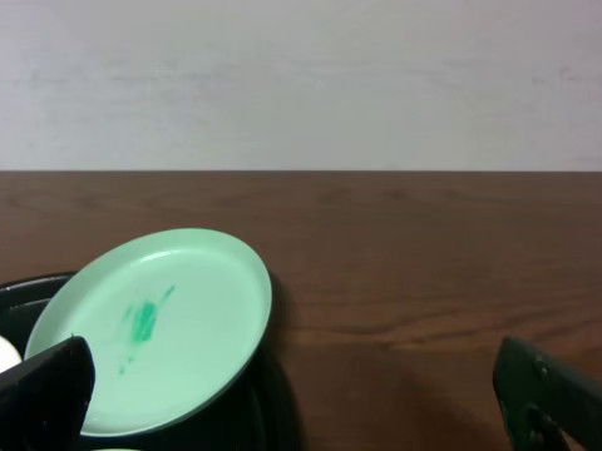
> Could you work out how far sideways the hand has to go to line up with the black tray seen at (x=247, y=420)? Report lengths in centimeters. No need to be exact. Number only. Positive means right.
-3
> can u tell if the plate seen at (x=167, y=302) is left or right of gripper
left
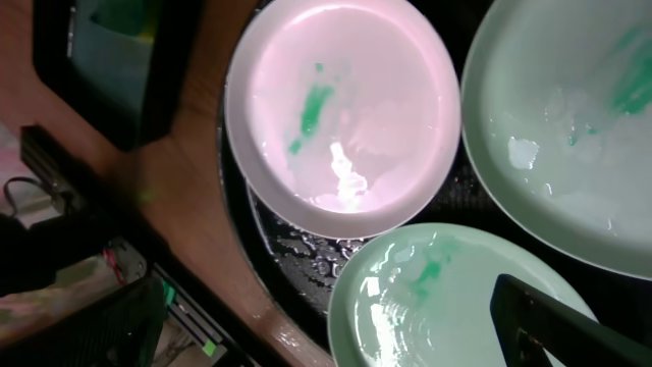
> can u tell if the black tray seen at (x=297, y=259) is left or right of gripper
left
